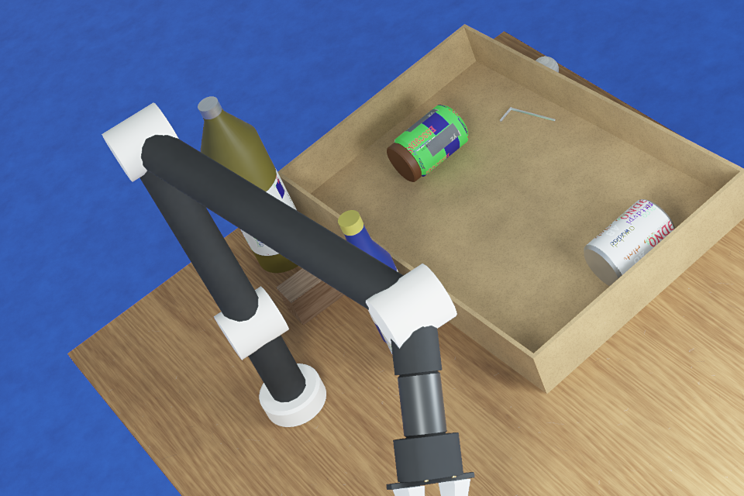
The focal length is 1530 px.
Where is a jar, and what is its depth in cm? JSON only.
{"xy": [428, 142], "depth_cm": 232.0}
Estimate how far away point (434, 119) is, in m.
2.33
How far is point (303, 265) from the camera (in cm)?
171.2
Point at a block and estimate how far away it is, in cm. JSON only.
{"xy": [307, 295], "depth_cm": 220.9}
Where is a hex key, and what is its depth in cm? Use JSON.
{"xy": [525, 112], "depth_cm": 238.6}
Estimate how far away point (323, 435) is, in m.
2.08
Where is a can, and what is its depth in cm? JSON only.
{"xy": [627, 240], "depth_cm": 204.8}
